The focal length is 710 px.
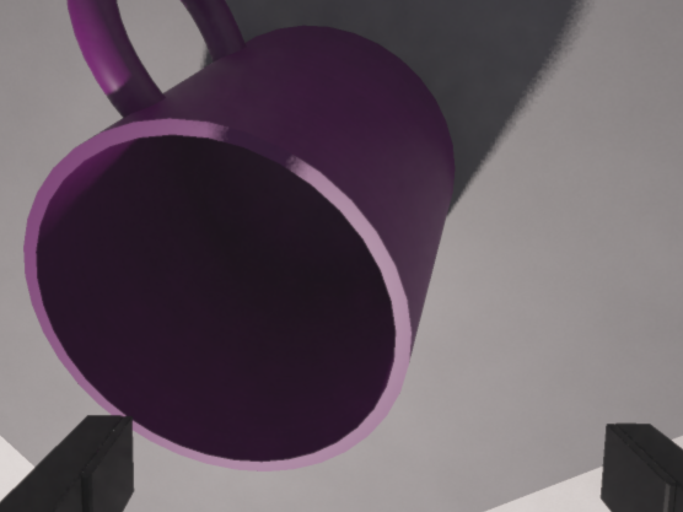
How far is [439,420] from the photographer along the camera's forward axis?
0.857 ft

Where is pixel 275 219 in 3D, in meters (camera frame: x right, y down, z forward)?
(-0.022, -0.012, 0.232)

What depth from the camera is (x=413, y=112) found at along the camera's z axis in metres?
0.183

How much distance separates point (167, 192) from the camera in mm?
213

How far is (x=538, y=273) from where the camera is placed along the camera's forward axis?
22.4cm

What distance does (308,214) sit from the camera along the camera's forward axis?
0.750 feet

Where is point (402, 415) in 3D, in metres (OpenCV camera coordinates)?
(0.022, 0.059, 0.264)

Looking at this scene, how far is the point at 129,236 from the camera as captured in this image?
0.634 ft

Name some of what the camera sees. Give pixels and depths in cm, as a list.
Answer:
- mug (235, 242): 24.0 cm

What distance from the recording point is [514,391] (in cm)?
24.7

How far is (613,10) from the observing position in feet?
0.604
